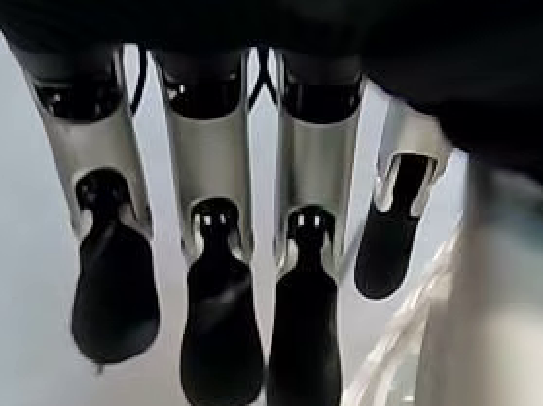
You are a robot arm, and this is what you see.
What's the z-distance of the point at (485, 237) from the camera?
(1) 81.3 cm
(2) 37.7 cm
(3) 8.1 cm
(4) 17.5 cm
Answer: 3
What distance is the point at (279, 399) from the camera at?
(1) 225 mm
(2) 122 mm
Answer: 2
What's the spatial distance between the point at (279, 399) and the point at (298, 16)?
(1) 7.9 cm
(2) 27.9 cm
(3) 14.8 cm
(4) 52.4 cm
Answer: 1
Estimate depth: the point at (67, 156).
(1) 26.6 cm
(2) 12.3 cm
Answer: 2
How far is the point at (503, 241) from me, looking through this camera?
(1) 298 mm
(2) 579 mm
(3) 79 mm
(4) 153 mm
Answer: 3
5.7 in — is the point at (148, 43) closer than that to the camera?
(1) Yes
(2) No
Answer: 1
